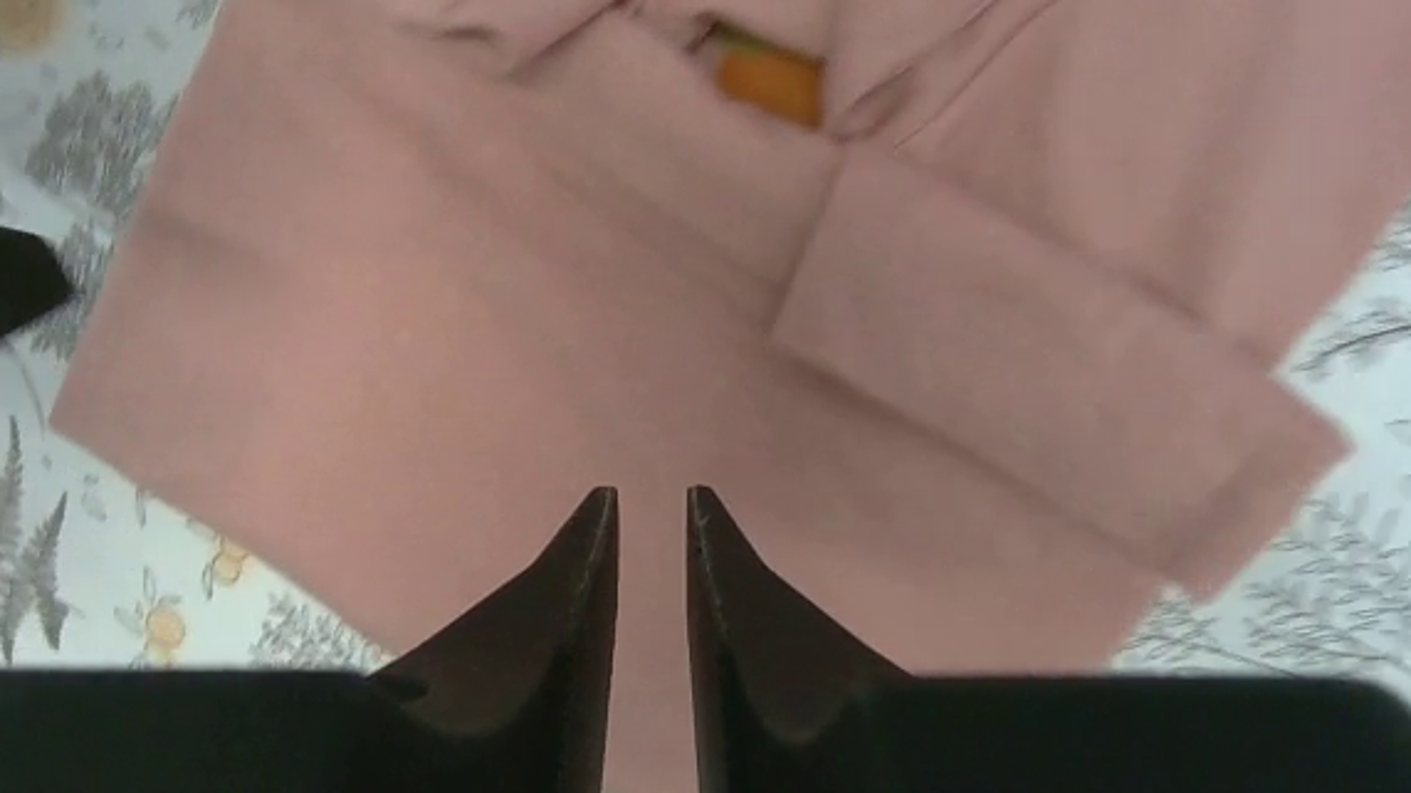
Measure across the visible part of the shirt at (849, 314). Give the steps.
True size ~ 30.5 cm
Opposite edges: (95, 314), (1318, 314)
Apparent size = 1318 - 95 = 1223 px
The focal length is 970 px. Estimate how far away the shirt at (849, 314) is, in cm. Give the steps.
Distance from the camera = focal length * true size / apparent size = 970 * 30.5 / 1223 = 24.2 cm
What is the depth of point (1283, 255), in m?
0.206
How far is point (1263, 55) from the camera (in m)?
0.203
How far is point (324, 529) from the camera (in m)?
0.254
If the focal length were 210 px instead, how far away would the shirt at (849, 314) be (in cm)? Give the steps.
Distance from the camera = focal length * true size / apparent size = 210 * 30.5 / 1223 = 5.2 cm
